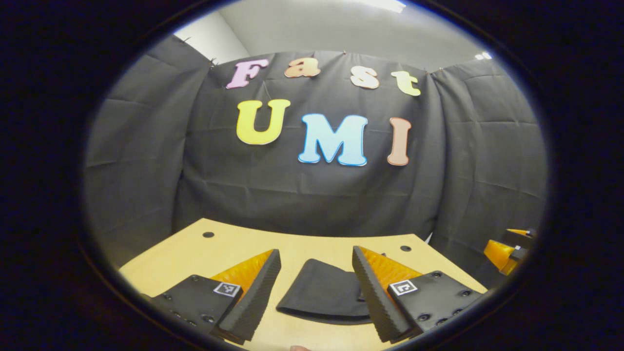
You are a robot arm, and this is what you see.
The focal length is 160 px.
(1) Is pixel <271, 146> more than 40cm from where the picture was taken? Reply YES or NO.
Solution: YES
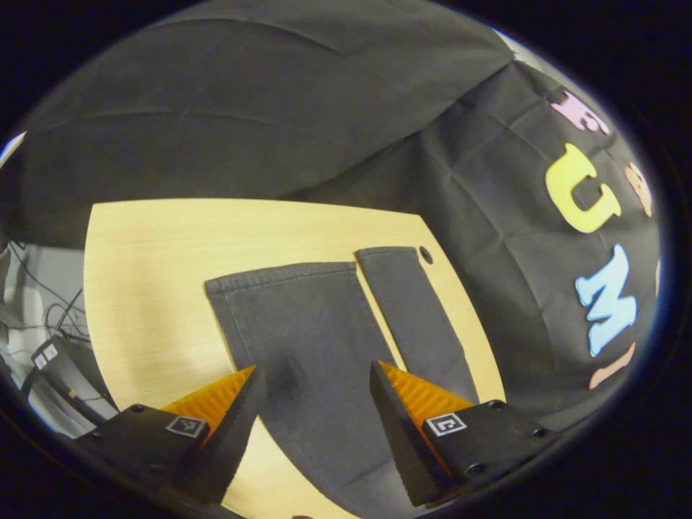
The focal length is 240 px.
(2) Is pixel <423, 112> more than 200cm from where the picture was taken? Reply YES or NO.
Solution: NO
